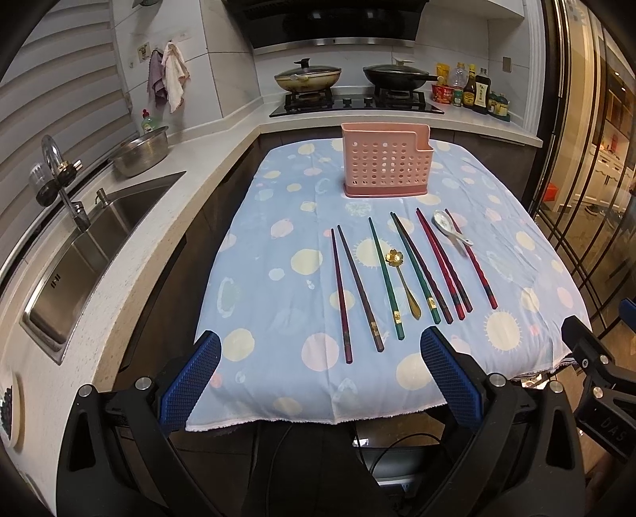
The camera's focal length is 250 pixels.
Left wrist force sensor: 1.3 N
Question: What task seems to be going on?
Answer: Sorting chopsticks and spoons

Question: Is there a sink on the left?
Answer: Yes, there is

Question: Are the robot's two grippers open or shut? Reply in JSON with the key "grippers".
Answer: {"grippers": "open"}

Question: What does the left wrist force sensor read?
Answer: The left wrist force sensor reads 1.3 N.

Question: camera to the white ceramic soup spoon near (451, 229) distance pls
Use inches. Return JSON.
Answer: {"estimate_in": 15.5}

